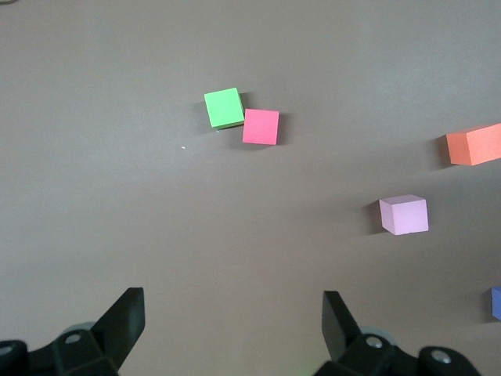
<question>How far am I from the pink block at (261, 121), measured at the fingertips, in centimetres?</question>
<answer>From the fingertips, the distance to the pink block at (261, 121) comes to 42.6 centimetres.</answer>
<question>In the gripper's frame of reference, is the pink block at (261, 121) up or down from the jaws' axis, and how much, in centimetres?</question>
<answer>The TCP, moving up or down in gripper coordinates to center on the pink block at (261, 121), needs to go 15.3 centimetres up.</answer>
